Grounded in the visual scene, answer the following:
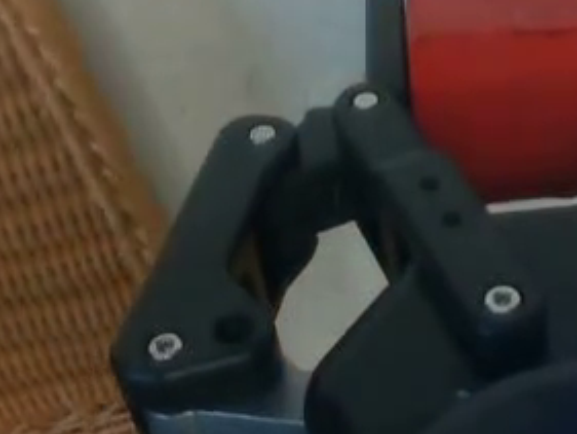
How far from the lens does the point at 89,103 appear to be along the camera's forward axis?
376 mm

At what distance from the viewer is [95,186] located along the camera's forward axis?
1.288ft

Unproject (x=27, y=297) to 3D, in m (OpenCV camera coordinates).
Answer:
(-0.103, 0.032, 0.509)

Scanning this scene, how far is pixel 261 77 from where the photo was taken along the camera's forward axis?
444 mm

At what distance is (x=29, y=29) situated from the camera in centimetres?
36.0

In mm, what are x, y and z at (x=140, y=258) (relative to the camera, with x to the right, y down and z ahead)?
(-48, 13, 415)

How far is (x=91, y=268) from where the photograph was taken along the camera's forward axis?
1.632ft

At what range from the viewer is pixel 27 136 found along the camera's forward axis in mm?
456

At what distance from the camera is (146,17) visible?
1.411 ft

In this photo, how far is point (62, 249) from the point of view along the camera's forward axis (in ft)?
1.612

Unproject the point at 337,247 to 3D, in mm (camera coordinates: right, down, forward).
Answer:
(20, 12, 498)

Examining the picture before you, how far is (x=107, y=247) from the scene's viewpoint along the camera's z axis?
49.0 cm
